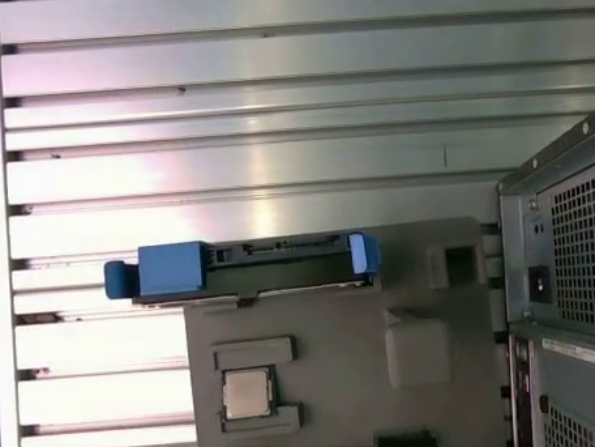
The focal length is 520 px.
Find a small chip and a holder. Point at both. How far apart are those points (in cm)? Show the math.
Small chip: at (248, 392), depth: about 35.6 cm
Holder: at (346, 387), depth: about 36.8 cm
Gap across the image: about 6.7 cm
Depth gap = 36.8 - 35.6 = 1.2 cm
Straight-line distance = sqrt(gap across the image^2 + depth gap^2) = sqrt(6.7^2 + 1.2^2) = 6.8 cm
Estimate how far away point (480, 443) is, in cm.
37.0
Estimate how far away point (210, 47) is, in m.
0.385
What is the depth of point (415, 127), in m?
0.385
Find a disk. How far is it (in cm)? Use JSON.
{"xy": [243, 268], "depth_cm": 22.3}
